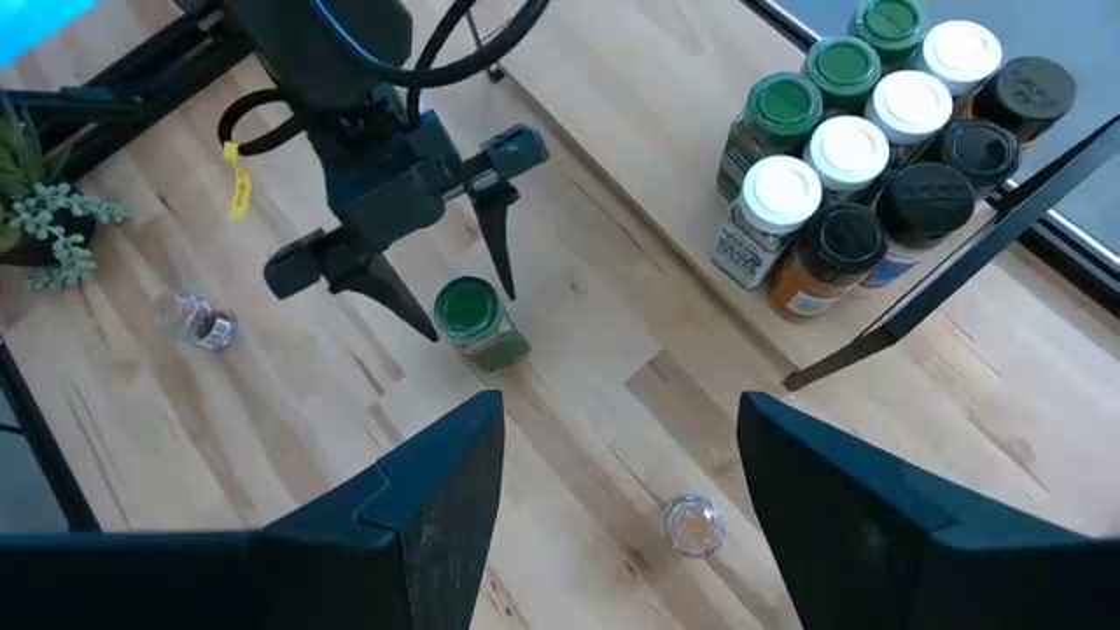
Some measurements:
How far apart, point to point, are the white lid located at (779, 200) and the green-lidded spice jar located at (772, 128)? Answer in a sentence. The segment joining the white lid located at (779, 200) and the green-lidded spice jar located at (772, 128) has a length of 4.9 cm.
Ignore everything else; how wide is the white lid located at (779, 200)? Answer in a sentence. To fit around the white lid located at (779, 200), the fingers should spread 4.3 cm.
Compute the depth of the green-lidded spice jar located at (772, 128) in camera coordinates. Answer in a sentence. From the viewpoint of this photo, the green-lidded spice jar located at (772, 128) is 34.0 cm away.
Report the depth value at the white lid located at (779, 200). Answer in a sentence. The distance between the lens and the white lid located at (779, 200) is 32.5 cm.
